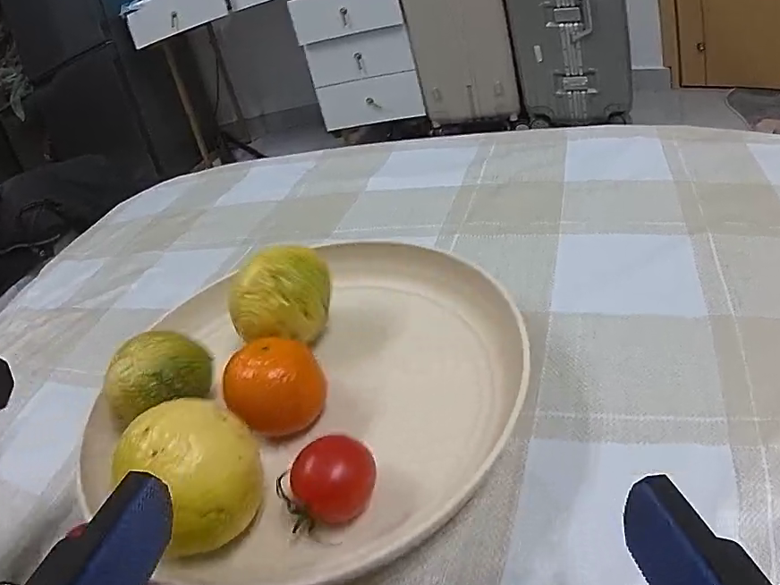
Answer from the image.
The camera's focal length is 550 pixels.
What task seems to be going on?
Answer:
Picking or placing produce
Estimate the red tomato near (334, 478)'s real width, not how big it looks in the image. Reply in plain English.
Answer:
Maybe 3.2 centimeters.
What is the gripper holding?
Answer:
Nothing, its jaws are open
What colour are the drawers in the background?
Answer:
The drawers are white.
